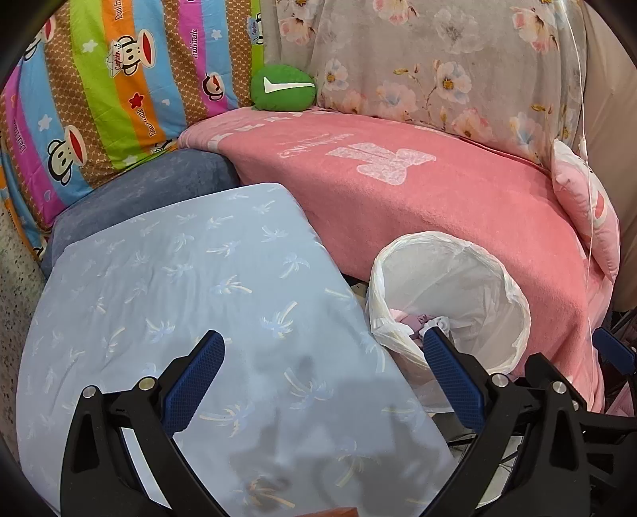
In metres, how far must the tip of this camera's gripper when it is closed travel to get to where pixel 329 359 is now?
0.133

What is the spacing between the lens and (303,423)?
0.191m

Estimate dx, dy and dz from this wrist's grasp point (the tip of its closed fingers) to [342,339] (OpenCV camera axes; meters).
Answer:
(0.021, 0.053, 0.131)

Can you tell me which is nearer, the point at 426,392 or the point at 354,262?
the point at 426,392

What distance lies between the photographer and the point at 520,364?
299 millimetres

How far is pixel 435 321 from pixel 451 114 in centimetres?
84.0

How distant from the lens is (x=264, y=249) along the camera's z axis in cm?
37.3

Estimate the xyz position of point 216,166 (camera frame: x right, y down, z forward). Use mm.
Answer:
(-372, -323, 744)

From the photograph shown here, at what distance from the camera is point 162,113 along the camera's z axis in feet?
2.410

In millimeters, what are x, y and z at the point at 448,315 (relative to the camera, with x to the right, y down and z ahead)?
(250, 111, 440)

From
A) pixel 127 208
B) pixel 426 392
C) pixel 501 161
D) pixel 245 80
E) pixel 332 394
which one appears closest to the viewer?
pixel 332 394

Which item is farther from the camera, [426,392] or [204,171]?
[204,171]

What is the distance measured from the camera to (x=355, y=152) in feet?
1.909

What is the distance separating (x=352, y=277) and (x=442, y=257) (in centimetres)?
27.2

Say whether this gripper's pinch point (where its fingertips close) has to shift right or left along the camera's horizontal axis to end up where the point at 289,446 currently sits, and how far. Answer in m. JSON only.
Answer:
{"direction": "left", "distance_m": 0.031}

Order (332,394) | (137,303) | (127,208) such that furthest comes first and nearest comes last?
(127,208), (137,303), (332,394)

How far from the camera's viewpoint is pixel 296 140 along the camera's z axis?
0.658m

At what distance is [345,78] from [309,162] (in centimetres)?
77.5

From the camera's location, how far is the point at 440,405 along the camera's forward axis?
0.245 m

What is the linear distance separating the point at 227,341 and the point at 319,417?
5.23 inches

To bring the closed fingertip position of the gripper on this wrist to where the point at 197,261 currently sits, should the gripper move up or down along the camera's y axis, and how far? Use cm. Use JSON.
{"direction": "up", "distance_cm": 3.3}

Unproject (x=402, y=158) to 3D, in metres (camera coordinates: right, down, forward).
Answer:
(0.202, -0.264, 0.572)

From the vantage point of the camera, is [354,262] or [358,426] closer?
[358,426]

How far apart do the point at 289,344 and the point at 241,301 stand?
89 millimetres

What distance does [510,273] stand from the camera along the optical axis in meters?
0.325

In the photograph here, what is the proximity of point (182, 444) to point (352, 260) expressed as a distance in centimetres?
48.2

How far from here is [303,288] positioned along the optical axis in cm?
31.6
